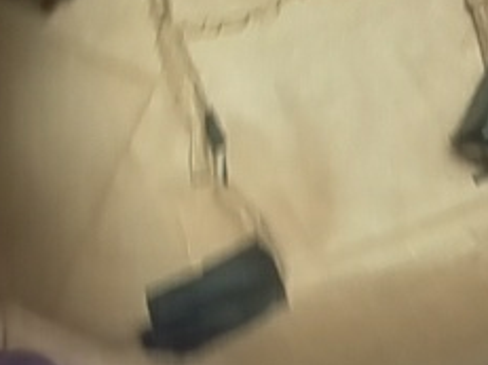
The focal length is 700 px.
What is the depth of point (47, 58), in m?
0.252
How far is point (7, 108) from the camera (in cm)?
25.1
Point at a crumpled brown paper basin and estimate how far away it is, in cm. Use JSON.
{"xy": [320, 334], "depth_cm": 23.7}
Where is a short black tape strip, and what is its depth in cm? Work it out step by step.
Position in the image: (216, 294)
Endpoints: (139, 339), (277, 269)
Span in pixels = sqrt((277 - 139)^2 + (339 - 269)^2) = 155 px
True span ≈ 5.6 cm
Depth = focal length * true span / span in pixels = 700 * 5.6 / 155 = 25.3 cm
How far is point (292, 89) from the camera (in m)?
0.255
